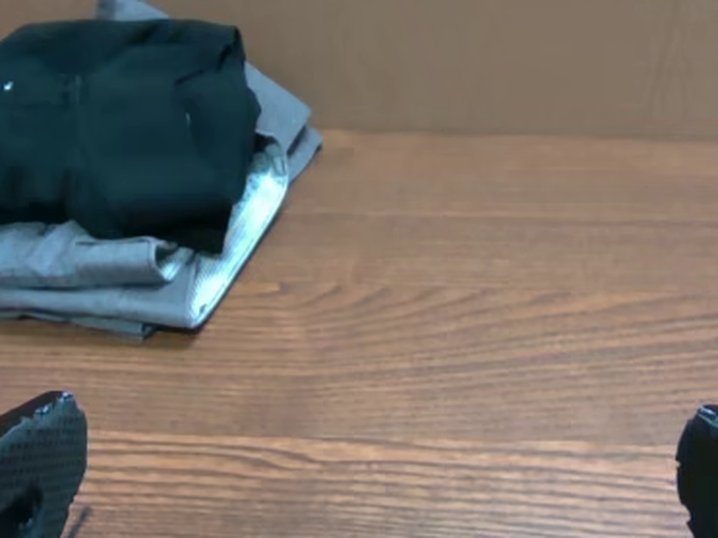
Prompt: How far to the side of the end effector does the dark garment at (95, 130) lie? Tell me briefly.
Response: About 17.5 cm left.

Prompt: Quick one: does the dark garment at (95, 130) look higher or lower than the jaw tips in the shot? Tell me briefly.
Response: The dark garment at (95, 130) is higher in the shot.

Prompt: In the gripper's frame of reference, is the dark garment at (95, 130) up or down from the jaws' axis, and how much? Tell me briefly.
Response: It's 5.2 cm down.

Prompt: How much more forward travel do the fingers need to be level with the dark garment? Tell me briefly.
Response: 28.7 cm from the fingertips.

